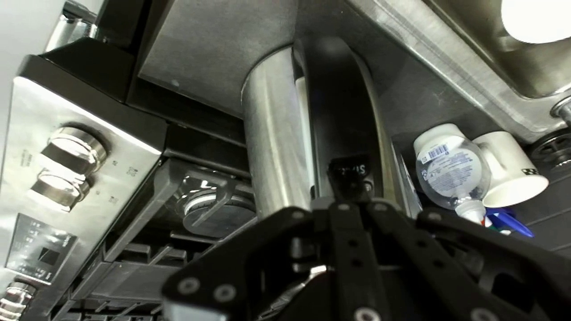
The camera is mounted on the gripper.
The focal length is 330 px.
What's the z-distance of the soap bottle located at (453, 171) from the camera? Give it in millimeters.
About 432 mm

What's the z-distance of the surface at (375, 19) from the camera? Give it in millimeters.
About 313 mm

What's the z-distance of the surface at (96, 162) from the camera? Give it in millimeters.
About 318 mm

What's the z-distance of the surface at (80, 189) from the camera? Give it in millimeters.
About 358 mm

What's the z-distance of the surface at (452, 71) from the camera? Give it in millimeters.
About 376 mm

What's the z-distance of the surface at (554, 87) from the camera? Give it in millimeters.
About 423 mm

